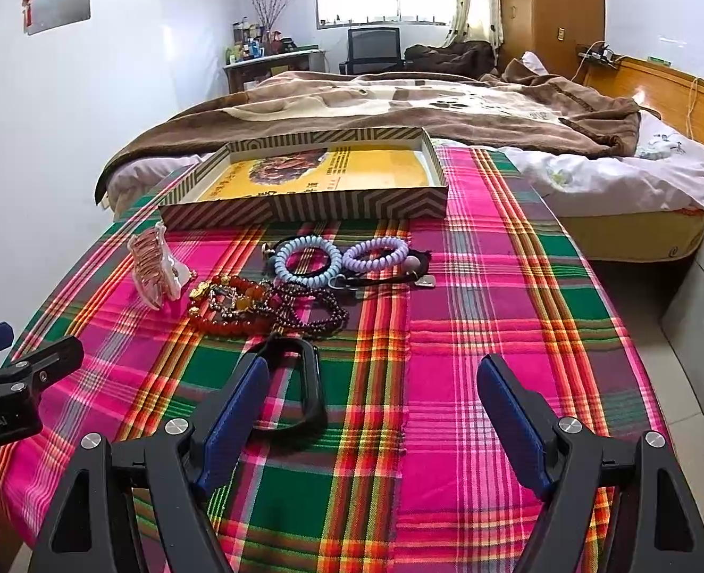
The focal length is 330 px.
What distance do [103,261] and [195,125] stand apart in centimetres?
65.8

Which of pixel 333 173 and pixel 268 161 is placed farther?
pixel 268 161

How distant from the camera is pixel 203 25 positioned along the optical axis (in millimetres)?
1624

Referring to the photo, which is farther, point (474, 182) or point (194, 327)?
point (474, 182)

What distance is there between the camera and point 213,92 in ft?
6.53

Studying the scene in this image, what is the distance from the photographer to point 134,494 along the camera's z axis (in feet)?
0.42

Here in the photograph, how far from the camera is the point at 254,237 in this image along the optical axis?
12.52 inches

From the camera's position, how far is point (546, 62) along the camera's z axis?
140.6cm

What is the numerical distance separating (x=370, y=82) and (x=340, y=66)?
112.7 cm

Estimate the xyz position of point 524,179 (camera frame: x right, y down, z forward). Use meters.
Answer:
(0.232, -0.143, 0.381)

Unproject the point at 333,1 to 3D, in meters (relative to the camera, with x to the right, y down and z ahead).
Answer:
(-0.203, -2.398, 1.993)

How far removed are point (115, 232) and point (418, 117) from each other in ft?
2.60

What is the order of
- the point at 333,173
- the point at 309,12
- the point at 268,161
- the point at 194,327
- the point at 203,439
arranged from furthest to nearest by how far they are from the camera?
the point at 309,12 → the point at 268,161 → the point at 333,173 → the point at 194,327 → the point at 203,439

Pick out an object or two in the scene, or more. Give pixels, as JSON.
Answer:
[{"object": "black band", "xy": [295, 385]}]

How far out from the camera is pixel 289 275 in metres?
0.25

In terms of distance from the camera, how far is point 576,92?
1053 millimetres

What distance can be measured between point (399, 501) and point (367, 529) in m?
0.02

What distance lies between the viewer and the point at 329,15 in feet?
6.83
